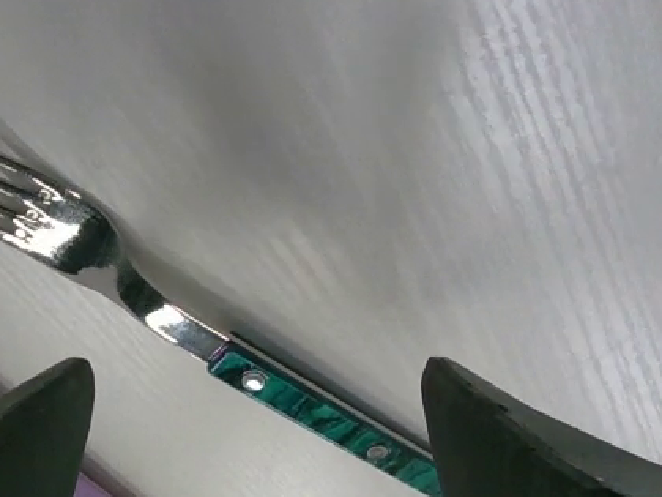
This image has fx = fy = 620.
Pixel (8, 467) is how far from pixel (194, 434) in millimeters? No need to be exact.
About 100 millimeters
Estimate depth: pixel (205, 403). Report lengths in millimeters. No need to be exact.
About 184 millimeters
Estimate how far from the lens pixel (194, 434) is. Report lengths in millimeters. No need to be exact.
About 191 millimeters
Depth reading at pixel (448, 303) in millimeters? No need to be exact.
About 170 millimeters
